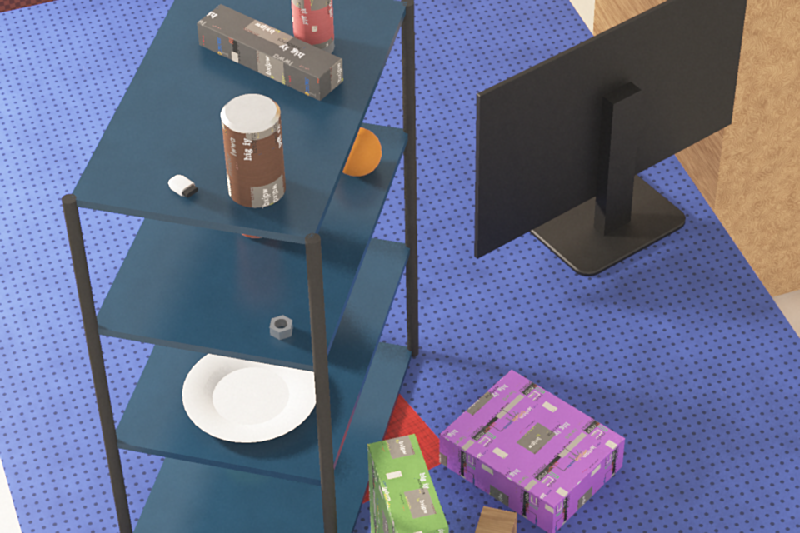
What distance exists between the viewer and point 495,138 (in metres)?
3.012

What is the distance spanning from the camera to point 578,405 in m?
3.045

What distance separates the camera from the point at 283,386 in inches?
109.07

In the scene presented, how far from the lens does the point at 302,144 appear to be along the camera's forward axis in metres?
2.471

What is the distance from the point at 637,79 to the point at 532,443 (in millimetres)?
602

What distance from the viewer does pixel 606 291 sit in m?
3.211

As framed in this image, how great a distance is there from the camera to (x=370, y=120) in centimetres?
350.7

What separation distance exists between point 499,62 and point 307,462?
3.764 ft

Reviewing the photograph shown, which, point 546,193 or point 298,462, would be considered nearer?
point 298,462

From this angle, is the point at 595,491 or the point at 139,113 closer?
the point at 139,113

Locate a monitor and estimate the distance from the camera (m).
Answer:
(603, 133), 3.153 m

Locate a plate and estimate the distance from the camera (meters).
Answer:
(247, 398), 2.756 meters

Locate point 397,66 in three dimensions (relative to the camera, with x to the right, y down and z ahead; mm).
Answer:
(-5, -347, 3609)

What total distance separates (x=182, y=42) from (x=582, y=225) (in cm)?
91.4

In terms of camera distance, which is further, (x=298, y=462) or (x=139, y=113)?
(x=298, y=462)

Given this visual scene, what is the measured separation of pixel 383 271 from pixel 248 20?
0.492m

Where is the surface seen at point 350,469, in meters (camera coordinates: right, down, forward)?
(-0.070, 0.287, 2.950)

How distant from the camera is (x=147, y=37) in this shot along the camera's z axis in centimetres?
367.6

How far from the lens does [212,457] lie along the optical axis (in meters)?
2.689
